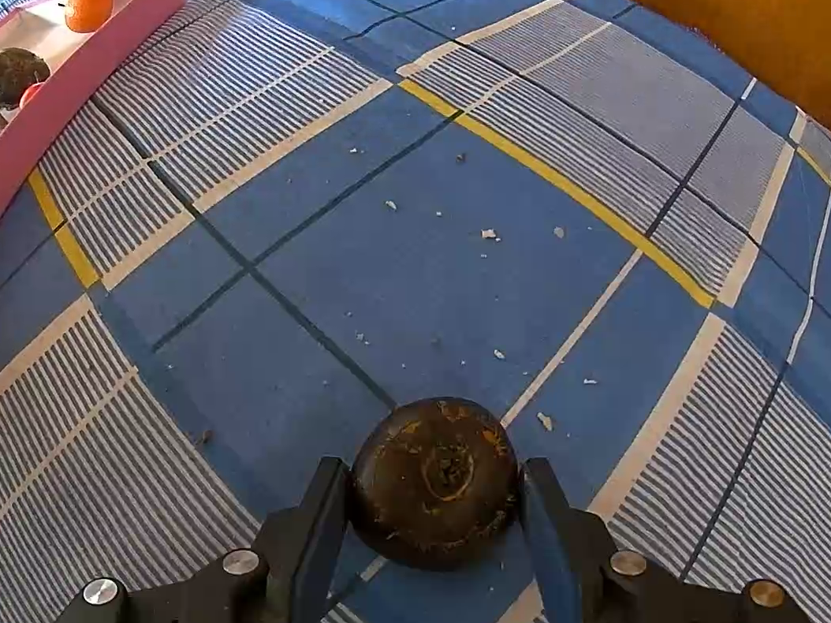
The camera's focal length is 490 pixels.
Operator: Does a 2 inches opening suffice to grasp the dark round fruit located at (432, 496) across its width?
Robot: yes
Operator: Compute the depth of the dark round fruit located at (432, 496) in camera coordinates.
Robot: ~4.2 inches
